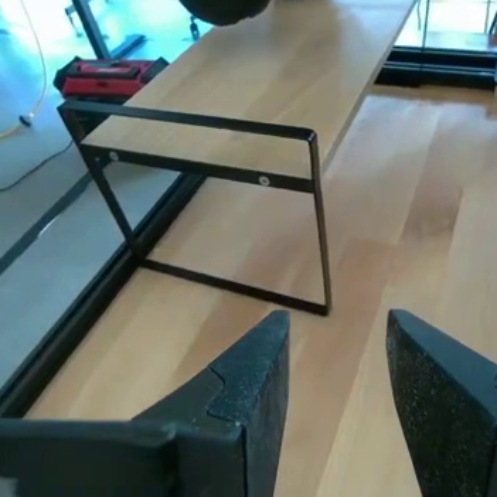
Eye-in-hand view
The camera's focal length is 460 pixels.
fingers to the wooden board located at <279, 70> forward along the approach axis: 13 in
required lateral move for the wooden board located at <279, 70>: Left
